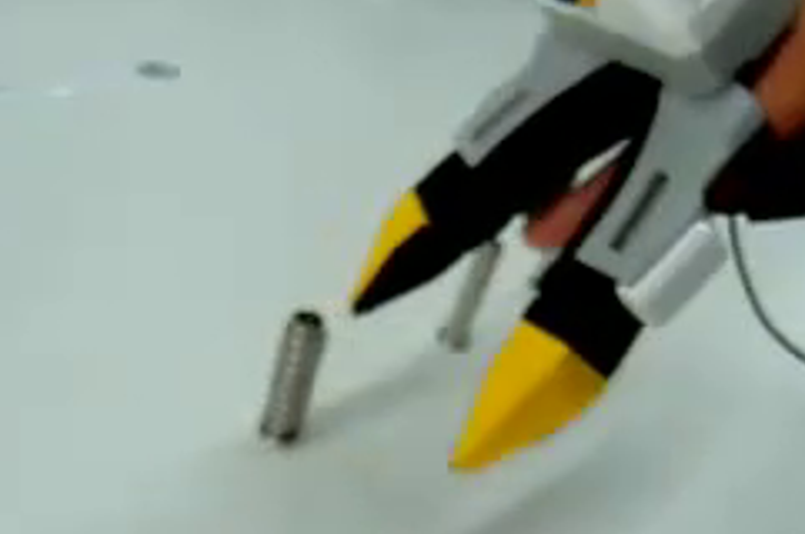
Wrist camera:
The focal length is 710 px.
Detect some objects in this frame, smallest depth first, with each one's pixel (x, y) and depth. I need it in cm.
1. metal spring: [298, 358]; 23.8 cm
2. metal spring: [455, 332]; 33.6 cm

